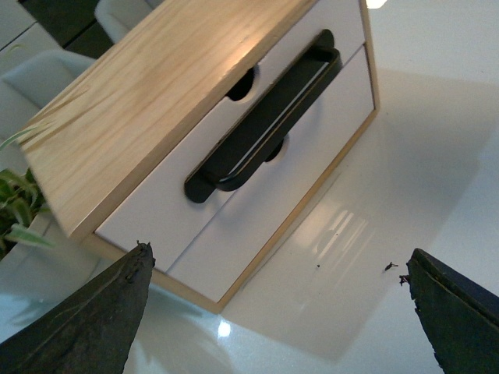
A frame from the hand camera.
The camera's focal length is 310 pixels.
Query: Would the drawer at column 157, row 214 remain out ahead of the end effector after it moves 200 millimetres forward?
Result: No
Query: Lateral offset, tool tip to the handle at column 236, row 157? Answer in millimeters. A rough figure will do. Don't use digits.
Result: Left eighteen millimetres
Query: How far off is the handle at column 236, row 157 from whoever took this picture? Answer in millimeters. A rough figure will do. Don't use digits.
Result: Two hundred forty-one millimetres
Query: Where does the drawer at column 157, row 214 sit, left or right, with respect to the gripper?
Result: Left
